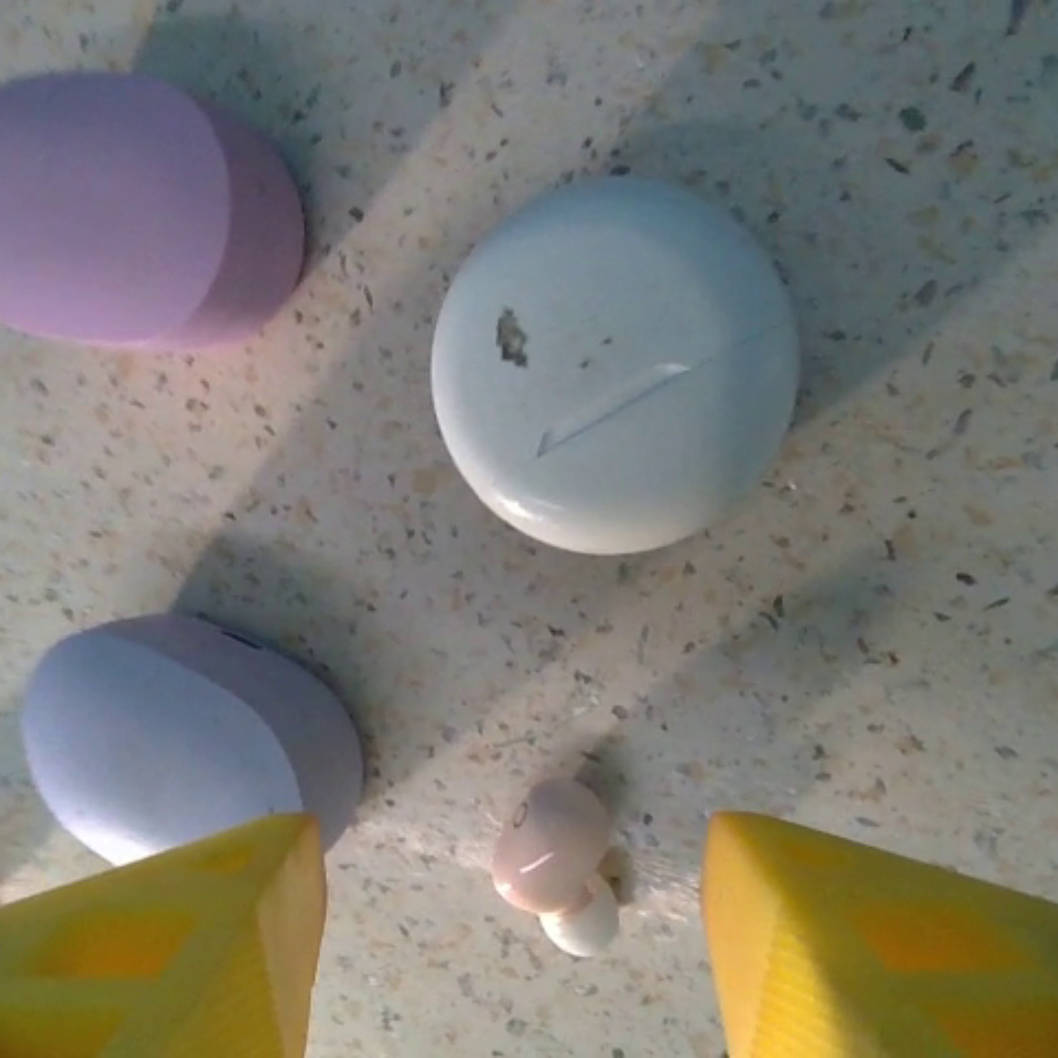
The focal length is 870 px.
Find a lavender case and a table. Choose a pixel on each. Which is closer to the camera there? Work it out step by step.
Lavender case: pixel (184, 735), depth ~ 13.4 cm
Table: pixel (1026, 554), depth ~ 11.2 cm
Comparison: 11.2 < 13.4
Answer: table
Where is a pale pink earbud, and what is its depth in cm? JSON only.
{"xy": [552, 856], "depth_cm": 13.0}
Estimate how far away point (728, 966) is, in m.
0.08
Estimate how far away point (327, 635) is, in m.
0.15
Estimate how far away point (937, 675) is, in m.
0.12
